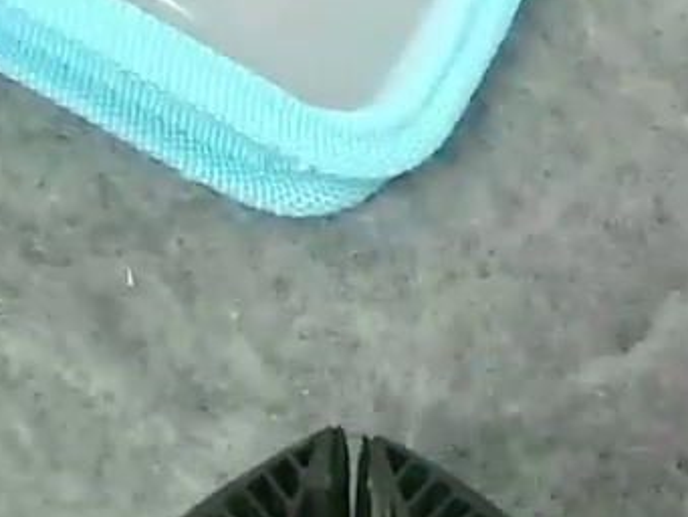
Q: So how far away from us is pixel (243, 198) in this picture (cm)? Tell me briefly.
A: The depth at pixel (243, 198) is 16.2 centimeters.
Q: If I'm looking through this camera, how far away is pixel (130, 509) (cm)? Use a full sentence.
A: The estimated depth of pixel (130, 509) from the camera is 14.8 centimeters.
Q: What's the distance to pixel (495, 402) from the camera position (cm)? Use a full sentence.
A: From the viewpoint of this photo, pixel (495, 402) is 16.1 centimeters away.
Q: Depth to pixel (596, 421), please. Report lengths in cm. Use a full sentence.
A: As far as I can tell, pixel (596, 421) is 16.2 centimeters from the camera.
Q: Camera distance of pixel (136, 443) (cm)? Tell me briefly.
A: In camera coordinates, pixel (136, 443) has a depth of 15.2 centimeters.
